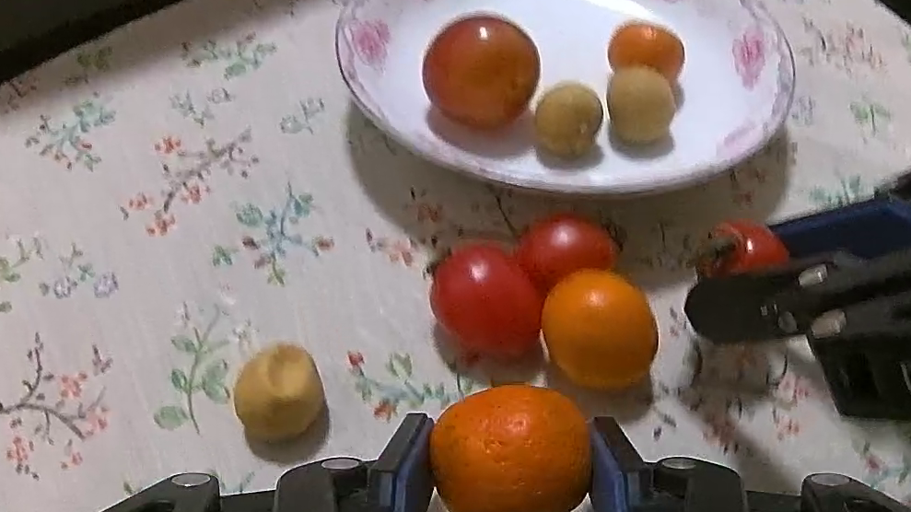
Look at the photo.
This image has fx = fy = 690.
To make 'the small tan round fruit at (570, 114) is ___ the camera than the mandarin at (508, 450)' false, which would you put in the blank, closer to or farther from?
closer to

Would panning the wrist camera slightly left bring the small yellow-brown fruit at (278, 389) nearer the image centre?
yes

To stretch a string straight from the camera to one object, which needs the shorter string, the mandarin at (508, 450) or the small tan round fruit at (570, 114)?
the mandarin

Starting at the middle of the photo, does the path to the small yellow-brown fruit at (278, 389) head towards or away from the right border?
away from

